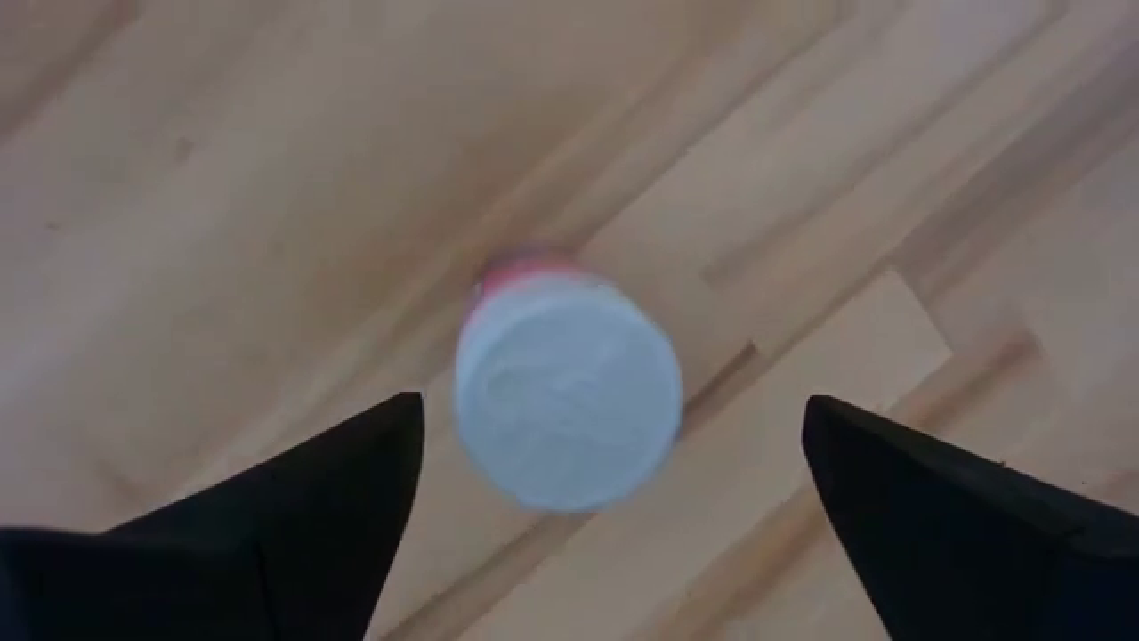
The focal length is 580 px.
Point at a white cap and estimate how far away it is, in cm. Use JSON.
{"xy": [566, 371], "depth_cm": 9.2}
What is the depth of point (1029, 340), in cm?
19.9
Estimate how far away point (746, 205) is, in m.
0.172
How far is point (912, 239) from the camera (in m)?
0.183
